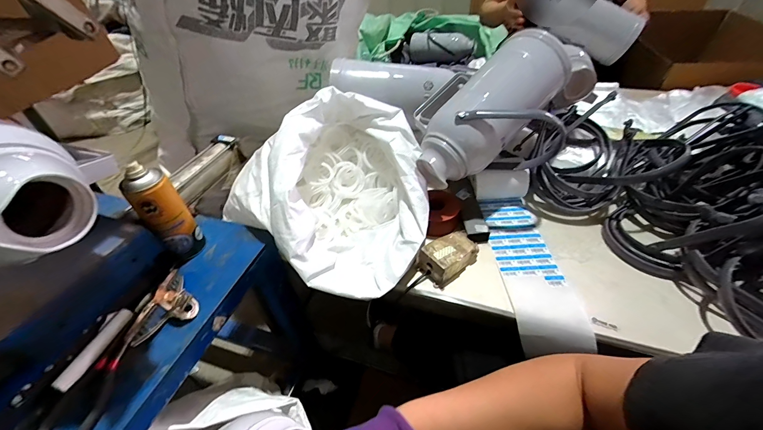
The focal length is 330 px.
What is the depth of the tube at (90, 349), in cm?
46.3
